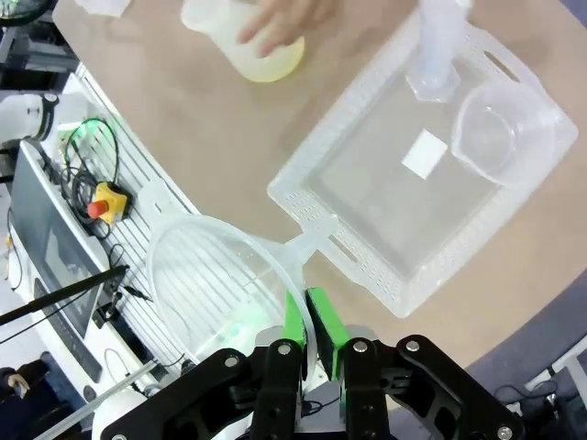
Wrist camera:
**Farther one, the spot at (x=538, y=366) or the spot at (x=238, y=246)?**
It would be the spot at (x=538, y=366).

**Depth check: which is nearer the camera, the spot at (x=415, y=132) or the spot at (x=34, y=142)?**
Closer: the spot at (x=415, y=132)

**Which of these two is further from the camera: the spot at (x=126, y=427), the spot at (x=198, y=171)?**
The spot at (x=198, y=171) sits farther back.

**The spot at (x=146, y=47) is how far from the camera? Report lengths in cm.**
Approximately 48.6 cm.

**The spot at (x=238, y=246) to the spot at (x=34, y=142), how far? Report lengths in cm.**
It comes to 112.5 cm.

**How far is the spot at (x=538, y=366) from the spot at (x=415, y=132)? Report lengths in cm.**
Approximately 144.0 cm.

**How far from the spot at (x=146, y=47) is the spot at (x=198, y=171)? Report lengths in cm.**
approx 25.7 cm

